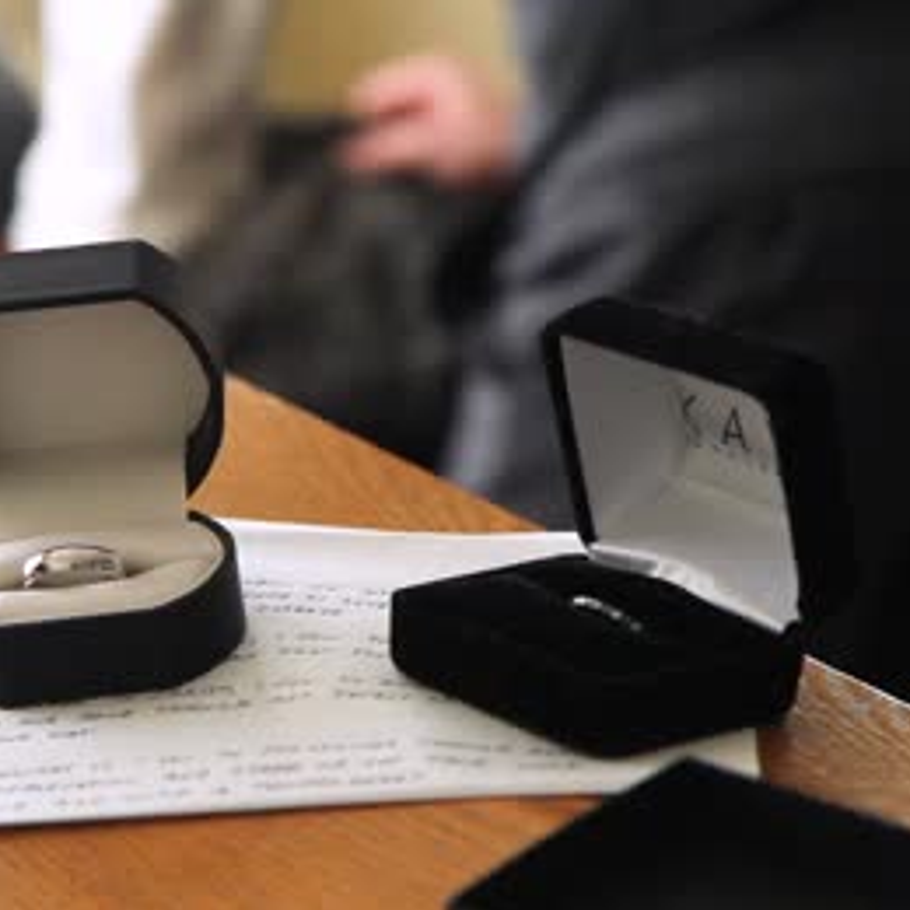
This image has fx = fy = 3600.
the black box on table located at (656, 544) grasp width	6.1cm
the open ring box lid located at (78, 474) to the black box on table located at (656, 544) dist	11.6cm
